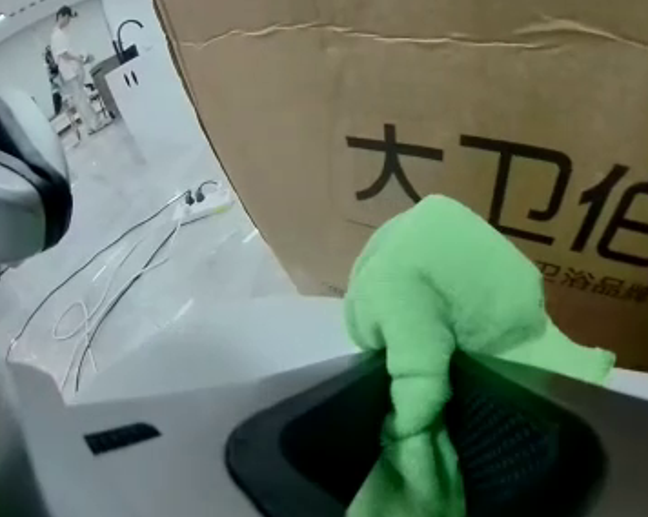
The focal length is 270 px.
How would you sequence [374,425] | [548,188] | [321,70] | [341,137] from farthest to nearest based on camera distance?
[341,137] > [321,70] > [548,188] > [374,425]

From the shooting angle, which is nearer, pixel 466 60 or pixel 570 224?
pixel 466 60

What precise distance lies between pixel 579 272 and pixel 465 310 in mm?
148

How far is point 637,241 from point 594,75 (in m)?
0.118

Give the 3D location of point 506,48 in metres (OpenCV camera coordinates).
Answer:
(0.082, -0.104, 0.090)

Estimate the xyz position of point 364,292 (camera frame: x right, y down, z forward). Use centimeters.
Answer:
(1.5, 1.3, 10.6)

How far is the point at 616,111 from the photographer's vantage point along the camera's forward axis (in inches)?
2.84

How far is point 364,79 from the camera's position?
0.508 ft

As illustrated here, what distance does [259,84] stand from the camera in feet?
0.704

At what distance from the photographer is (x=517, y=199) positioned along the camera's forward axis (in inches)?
5.75

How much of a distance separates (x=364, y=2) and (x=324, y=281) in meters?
0.364

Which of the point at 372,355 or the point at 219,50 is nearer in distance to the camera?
the point at 372,355

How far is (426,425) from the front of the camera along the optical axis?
0.301 ft

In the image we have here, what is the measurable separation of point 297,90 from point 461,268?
0.183 meters

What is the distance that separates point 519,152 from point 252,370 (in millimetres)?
201

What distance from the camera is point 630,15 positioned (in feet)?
0.128

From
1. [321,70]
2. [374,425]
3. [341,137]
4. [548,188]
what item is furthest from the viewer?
[341,137]

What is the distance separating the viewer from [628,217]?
0.100 m

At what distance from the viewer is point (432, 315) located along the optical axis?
0.095 metres

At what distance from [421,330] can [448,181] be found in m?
0.122

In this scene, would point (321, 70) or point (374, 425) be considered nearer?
point (374, 425)

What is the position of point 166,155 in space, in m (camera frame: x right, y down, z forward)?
(-0.941, -0.554, 1.542)

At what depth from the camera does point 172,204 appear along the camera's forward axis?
1.137 meters
